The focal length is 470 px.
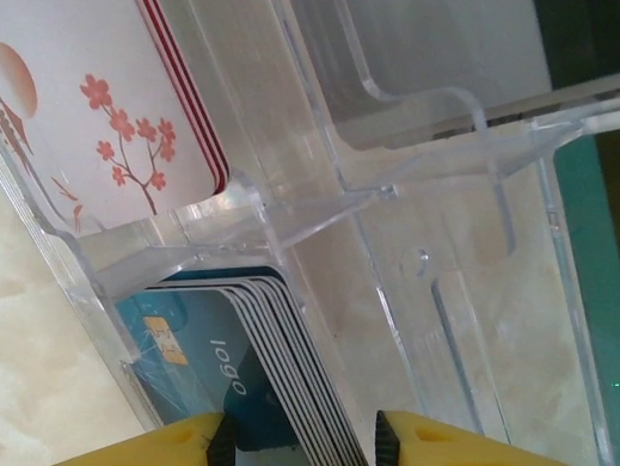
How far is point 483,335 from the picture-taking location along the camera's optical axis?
0.176 meters

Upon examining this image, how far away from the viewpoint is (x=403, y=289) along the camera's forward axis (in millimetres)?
155

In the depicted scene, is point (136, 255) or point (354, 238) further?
point (354, 238)

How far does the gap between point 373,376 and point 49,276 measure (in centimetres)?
9.9

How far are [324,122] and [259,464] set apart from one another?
9.2 centimetres

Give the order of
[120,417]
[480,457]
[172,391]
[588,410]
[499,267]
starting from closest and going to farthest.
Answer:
1. [480,457]
2. [172,391]
3. [120,417]
4. [499,267]
5. [588,410]

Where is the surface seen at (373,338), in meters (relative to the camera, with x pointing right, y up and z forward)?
(0.020, -0.034, 0.150)

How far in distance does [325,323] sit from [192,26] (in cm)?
8.8

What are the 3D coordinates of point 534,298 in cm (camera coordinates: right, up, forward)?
(9.1, -2.6, 18.9)

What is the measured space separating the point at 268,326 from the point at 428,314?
103 millimetres

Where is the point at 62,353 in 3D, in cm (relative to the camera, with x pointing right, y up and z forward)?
(-5.7, -2.8, 10.5)

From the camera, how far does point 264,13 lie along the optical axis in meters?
0.127

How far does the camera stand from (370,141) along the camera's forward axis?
0.142 metres

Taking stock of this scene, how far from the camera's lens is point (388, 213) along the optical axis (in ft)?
0.491

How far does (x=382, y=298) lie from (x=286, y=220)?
0.142 feet

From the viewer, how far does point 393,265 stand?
0.152m

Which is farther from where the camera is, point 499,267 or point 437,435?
point 499,267

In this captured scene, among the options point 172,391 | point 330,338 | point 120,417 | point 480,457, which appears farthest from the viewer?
point 330,338

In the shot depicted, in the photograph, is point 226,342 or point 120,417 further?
point 120,417

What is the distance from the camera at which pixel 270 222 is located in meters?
0.129

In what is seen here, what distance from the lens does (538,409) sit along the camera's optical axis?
196 millimetres

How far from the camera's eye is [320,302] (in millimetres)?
139
